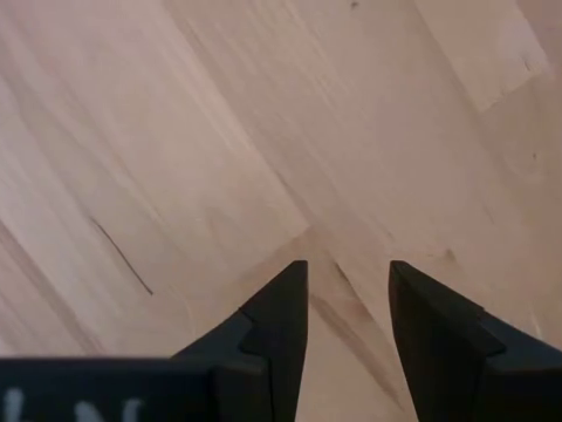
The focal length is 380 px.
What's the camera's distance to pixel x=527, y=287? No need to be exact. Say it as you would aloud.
One hundred seventy millimetres

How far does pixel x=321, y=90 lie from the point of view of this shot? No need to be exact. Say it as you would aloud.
One hundred sixty millimetres

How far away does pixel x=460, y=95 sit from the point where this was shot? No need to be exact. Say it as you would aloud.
One hundred sixty-six millimetres

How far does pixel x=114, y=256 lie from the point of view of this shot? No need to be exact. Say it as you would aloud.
One hundred fifty-three millimetres

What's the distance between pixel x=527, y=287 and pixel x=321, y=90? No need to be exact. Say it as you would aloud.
One hundred thirty-four millimetres

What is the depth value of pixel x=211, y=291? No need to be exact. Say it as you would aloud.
One hundred fifty-seven millimetres

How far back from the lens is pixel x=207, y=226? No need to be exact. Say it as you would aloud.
One hundred fifty-six millimetres

